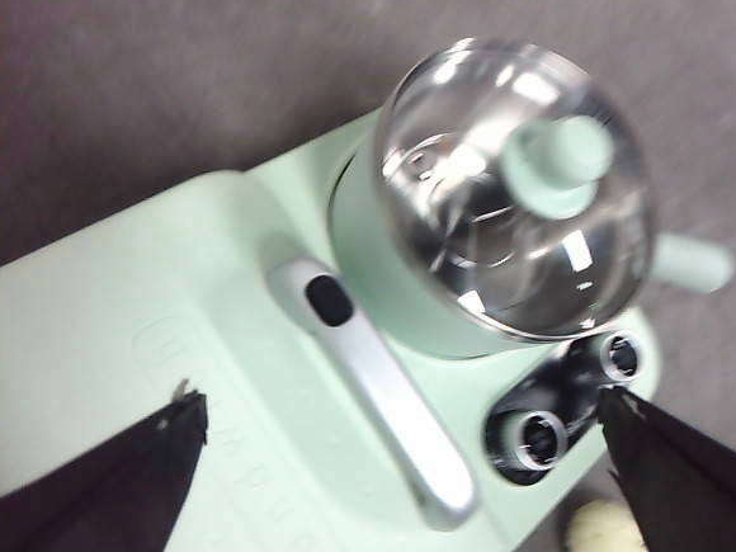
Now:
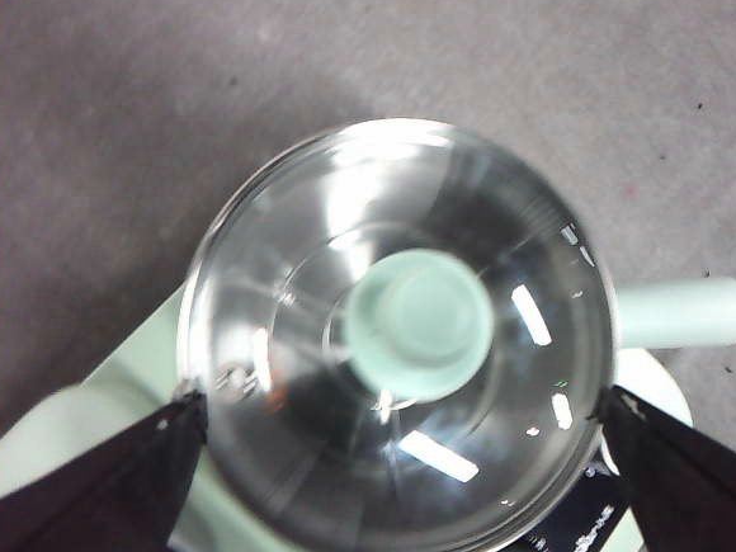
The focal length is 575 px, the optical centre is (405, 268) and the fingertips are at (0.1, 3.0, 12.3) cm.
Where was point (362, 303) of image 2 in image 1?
[519, 141]
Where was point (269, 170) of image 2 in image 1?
[456, 48]
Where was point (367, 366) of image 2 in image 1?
[517, 177]
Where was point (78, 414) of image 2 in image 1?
[237, 191]
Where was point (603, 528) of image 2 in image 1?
[577, 431]
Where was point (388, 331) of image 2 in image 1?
[543, 156]
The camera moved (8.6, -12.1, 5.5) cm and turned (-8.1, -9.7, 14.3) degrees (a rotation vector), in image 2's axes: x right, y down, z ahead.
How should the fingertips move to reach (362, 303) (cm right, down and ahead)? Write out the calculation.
Same point in image 1: (519, 141)
Lens distortion: small
Corrected for the turn = (519, 141) rotated by (8.1, 9.7, -14.3) degrees = (582, 5)
Parallax in y = 5 - 303 = -298 px
Pixels from centre = 5 - 268 = -263 px
Depth = (focal length * move down - pixels from centre * move ahead) / parallax = (575 * (-12.1) - (-263) * 5.5) / (-298) = (-6957.5 - (-1446.5)) / (-298) = -5511 / (-298) = 18.5 cm
Right of the camera = (x - centre x) * depth / focal length = (362 - 405) * 18.5 / 575 = -1.4 cm
Down from the camera = (y - centre y) * depth / focal length = (303 - 268) * 18.5 / 575 = 1.1 cm
From the fingertips = (right, down, depth) - fingertips = (-1.4, 1.1, 18.5) - (0.1, 3.0, 12.3) = (-1.5, -1.9, 6.2) cm
Would the fingertips close on that exact spot? no
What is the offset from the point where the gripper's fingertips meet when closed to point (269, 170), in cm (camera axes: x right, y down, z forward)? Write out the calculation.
Same point in image 1: (456, 48)
Lens distortion: small
Corrected for the turn = (456, 48) rotated by (8.1, 9.7, -14.3) degrees = (490, -76)
Parallax in y = -76 - 170 = -246 px
Pixels from centre = -76 - 268 = -344 px
Depth = (focal length * move down - pixels from centre * move ahead) / parallax = (575 * (-12.1) - (-344) * 5.5) / (-246) = (-6957.5 - (-1892)) / (-246) = -5065.5 / (-246) = 20.6 cm
Right of the camera = (x - centre x) * depth / focal length = (269 - 405) * 20.6 / 575 = -4.9 cm
Down from the camera = (y - centre y) * depth / focal length = (170 - 268) * 20.6 / 575 = -3.5 cm
From the fingertips = (right, down, depth) - fingertips = (-4.9, -3.5, 20.6) - (0.1, 3.0, 12.3) = (-5.0, -6.5, 8.3) cm
Would the fingertips close on that exact spot? no
